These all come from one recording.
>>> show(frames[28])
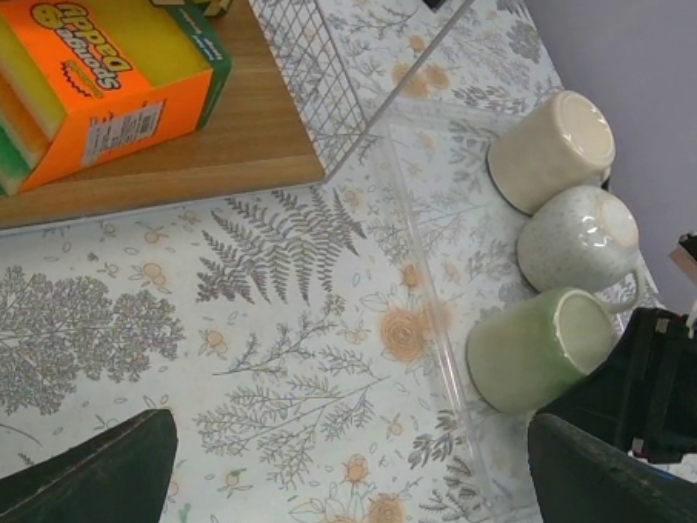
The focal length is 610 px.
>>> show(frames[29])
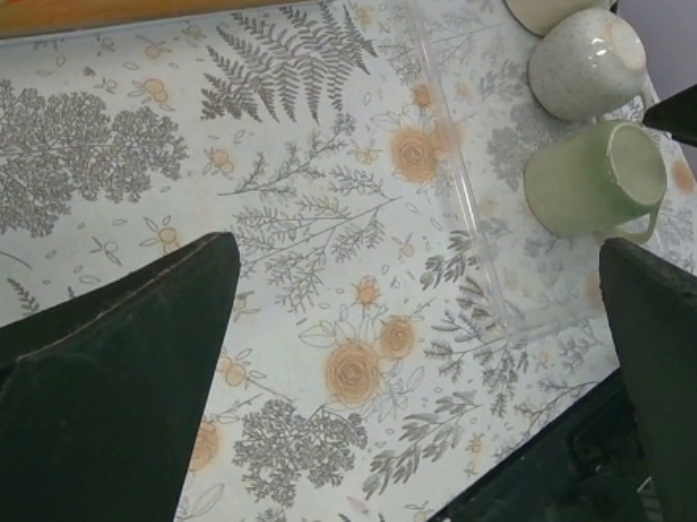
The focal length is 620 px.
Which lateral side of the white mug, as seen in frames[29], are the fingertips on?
Left

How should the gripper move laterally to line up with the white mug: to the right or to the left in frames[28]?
Right

